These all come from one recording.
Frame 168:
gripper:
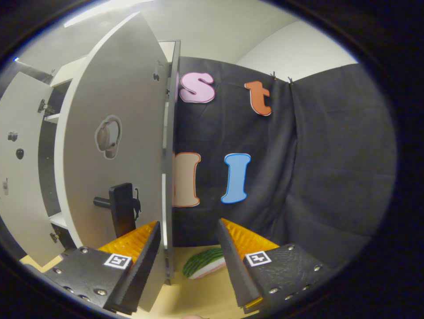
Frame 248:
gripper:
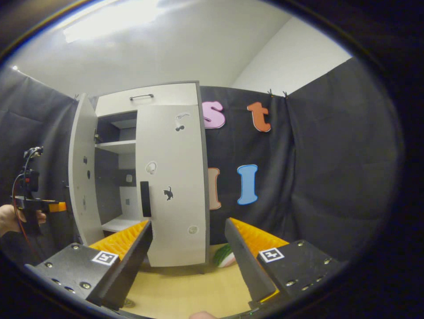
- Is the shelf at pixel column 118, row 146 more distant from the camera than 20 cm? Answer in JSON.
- {"answer": true}
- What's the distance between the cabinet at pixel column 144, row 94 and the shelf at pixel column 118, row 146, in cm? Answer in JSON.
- {"answer_cm": 31.2}
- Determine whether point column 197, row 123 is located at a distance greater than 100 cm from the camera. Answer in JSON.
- {"answer": false}
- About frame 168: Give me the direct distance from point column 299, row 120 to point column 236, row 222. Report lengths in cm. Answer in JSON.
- {"answer_cm": 87.4}
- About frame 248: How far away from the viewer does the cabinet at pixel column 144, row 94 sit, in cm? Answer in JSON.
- {"answer_cm": 54.3}
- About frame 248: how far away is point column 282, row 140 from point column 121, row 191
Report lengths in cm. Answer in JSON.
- {"answer_cm": 124.8}
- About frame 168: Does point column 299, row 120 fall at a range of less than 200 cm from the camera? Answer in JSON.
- {"answer": true}
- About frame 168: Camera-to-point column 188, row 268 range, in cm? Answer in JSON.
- {"answer_cm": 43.3}
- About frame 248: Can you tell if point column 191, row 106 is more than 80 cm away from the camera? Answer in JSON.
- {"answer": false}
